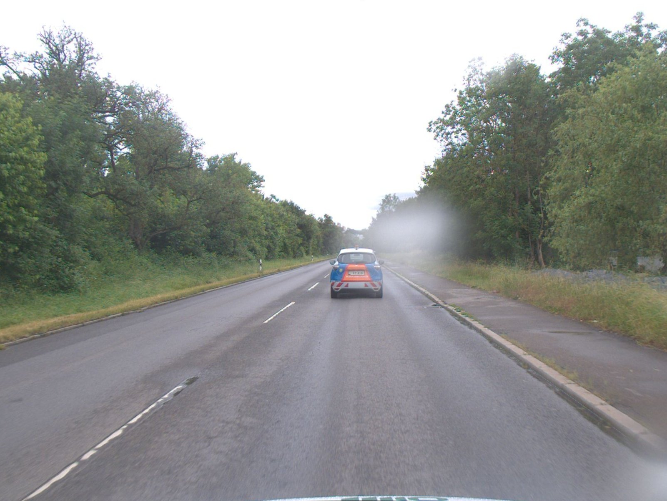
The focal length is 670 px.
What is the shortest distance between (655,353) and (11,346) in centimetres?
1066

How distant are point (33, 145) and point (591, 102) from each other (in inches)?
628

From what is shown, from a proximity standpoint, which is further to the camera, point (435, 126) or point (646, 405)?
point (435, 126)

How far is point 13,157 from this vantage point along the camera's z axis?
64.1ft

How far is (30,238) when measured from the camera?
70.8 feet

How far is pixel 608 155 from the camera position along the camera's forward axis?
16.8m

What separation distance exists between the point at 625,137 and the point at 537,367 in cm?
979

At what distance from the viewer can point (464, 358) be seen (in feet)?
31.1

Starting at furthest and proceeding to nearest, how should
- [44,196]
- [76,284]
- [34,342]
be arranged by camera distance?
[44,196], [76,284], [34,342]

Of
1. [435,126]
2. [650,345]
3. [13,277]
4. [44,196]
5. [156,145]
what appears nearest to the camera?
[650,345]

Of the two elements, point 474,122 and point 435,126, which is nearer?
point 474,122

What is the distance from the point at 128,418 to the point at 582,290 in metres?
10.4

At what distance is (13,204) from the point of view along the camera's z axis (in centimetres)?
2088

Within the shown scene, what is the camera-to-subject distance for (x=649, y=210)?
1647 centimetres

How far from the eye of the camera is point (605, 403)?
6.32m

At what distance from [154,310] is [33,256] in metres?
5.42

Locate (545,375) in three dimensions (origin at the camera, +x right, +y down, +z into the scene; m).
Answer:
(2.59, 1.46, 8.13)

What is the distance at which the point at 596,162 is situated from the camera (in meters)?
17.7

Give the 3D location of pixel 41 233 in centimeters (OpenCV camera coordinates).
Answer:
(-941, -53, 2209)

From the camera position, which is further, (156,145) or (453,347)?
(156,145)

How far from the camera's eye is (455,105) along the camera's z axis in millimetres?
42381

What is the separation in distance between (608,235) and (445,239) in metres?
44.0

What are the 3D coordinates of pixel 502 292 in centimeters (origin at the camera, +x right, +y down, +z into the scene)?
(536, 125, 2118)
